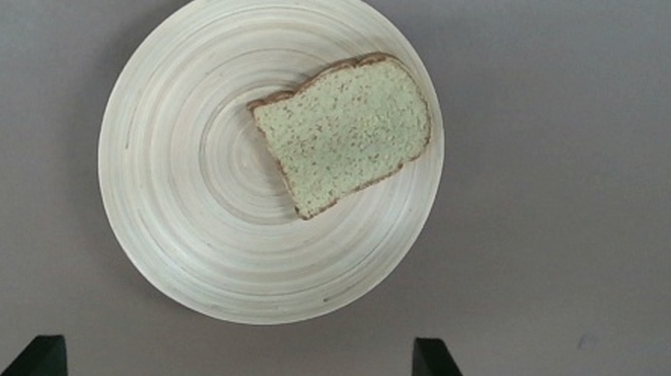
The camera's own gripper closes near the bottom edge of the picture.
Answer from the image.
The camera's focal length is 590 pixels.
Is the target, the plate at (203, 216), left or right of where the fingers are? Left
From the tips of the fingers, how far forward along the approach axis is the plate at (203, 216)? 355 mm
